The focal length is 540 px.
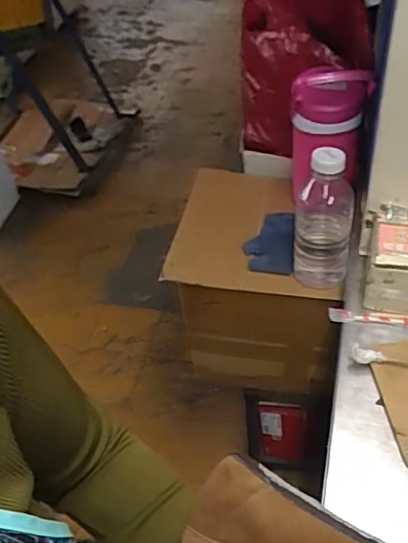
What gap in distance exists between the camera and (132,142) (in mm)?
2859

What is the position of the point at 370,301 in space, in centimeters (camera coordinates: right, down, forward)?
(24.7, 4.5, 78.2)

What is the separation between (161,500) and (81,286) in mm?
1870

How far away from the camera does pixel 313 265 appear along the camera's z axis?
0.969 meters

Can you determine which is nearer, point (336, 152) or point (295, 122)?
point (336, 152)

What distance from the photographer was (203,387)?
1710mm

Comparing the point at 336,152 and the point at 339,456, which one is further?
the point at 336,152

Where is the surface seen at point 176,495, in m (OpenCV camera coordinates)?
(-0.022, 0.171, 0.394)

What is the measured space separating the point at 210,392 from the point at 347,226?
3.025 ft

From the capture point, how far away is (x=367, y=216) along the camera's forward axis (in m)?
0.842

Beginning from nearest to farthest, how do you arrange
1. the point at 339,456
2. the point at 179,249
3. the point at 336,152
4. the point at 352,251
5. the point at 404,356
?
the point at 339,456
the point at 404,356
the point at 336,152
the point at 352,251
the point at 179,249

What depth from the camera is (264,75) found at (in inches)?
44.95

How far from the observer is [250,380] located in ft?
3.818

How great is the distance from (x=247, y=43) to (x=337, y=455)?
84.5 centimetres

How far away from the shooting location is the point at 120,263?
89.65 inches

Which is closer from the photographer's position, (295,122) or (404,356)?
(404,356)

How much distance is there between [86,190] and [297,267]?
1782 mm

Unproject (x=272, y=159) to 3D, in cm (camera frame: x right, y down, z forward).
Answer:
(15.3, -22.3, 122.0)

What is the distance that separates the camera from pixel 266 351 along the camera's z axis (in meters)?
1.069

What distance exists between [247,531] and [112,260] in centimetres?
204.4

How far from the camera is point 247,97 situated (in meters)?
1.244

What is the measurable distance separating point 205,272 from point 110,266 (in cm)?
134.7

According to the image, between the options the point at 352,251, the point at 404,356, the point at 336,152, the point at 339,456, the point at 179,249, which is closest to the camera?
the point at 339,456
